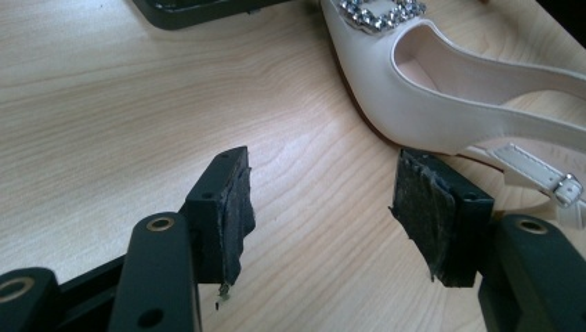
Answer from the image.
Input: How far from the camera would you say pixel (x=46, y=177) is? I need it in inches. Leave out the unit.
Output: 4.9
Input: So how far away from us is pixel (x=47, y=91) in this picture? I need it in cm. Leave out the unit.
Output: 13.8
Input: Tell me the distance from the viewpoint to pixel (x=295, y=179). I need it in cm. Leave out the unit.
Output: 16.4
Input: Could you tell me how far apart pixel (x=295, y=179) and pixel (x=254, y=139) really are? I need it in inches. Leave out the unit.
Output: 1.2
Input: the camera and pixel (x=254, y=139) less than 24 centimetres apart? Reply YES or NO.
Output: YES
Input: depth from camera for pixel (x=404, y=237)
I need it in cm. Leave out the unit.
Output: 17.4
